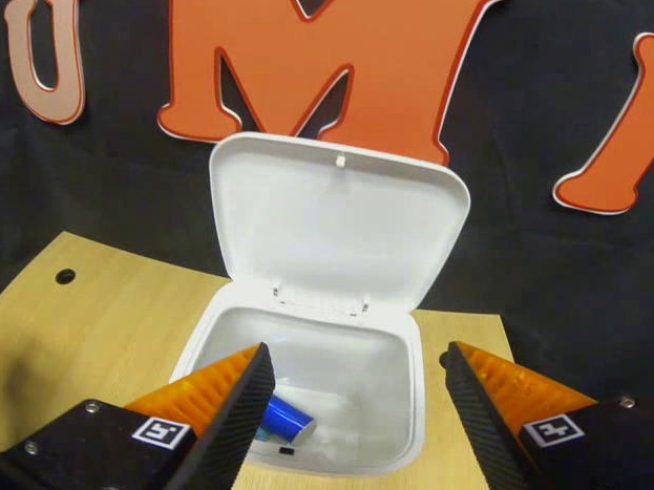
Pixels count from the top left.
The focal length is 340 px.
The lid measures 191 mm across.
